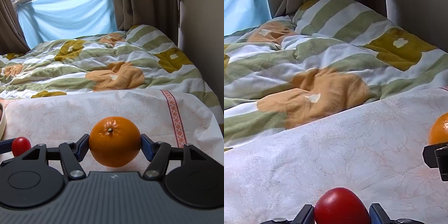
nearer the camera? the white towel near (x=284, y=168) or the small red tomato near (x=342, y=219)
the small red tomato

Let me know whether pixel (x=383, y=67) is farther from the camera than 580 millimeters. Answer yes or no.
yes

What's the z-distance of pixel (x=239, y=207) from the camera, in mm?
229 millimeters

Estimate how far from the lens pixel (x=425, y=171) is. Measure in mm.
246 millimeters

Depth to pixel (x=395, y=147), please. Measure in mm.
275 millimeters

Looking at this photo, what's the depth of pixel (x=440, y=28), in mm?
1020 millimeters

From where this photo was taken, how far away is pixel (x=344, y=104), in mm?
638 millimeters

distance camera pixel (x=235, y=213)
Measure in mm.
224 millimeters

